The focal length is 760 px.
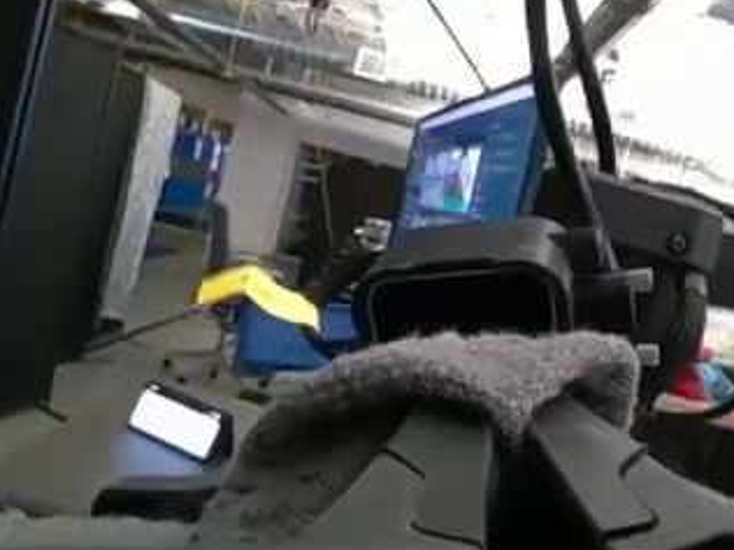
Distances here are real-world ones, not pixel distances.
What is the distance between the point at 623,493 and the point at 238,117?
444.1 centimetres

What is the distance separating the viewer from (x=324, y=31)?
14.164 feet

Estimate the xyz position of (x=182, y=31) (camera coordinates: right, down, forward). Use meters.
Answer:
(-1.052, -1.403, 4.353)

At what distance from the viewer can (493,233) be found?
179 millimetres

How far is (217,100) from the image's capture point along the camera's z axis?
434.1 centimetres

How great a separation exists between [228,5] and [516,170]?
3.967m

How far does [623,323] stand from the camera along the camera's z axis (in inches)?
6.94

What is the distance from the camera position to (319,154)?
4.270m

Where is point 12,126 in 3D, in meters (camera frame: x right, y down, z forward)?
(-0.220, -0.093, 0.480)

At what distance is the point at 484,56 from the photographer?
415.9 centimetres

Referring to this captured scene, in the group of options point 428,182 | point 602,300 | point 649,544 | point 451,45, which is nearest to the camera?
point 649,544

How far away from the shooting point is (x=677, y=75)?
3829 mm

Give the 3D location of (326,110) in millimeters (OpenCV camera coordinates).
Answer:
(-225, -949, 4321)

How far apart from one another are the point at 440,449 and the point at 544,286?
0.333 feet

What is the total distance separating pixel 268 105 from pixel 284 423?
4.397m

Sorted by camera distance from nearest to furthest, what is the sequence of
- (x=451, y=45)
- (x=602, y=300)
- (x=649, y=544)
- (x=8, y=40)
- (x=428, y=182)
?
(x=649, y=544), (x=602, y=300), (x=8, y=40), (x=428, y=182), (x=451, y=45)

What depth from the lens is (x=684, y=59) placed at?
3.774 metres

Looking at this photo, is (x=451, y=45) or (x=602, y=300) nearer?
(x=602, y=300)

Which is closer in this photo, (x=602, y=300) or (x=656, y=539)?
(x=656, y=539)

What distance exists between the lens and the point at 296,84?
4.342 m

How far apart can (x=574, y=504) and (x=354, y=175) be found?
13.761 ft

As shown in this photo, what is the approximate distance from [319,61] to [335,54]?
0.334 feet
